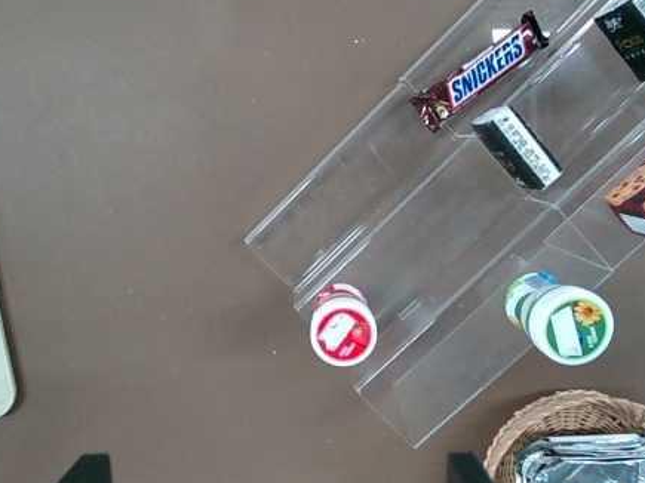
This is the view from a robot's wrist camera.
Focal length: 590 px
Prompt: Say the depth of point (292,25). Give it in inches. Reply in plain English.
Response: Close to 23.5 inches.

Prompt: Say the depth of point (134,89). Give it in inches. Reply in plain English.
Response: Close to 23.8 inches.

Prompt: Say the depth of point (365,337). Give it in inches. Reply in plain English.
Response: Close to 17.5 inches.

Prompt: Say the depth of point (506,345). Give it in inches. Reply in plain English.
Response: Close to 23.3 inches.

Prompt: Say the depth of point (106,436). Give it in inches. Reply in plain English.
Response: Close to 25.8 inches.

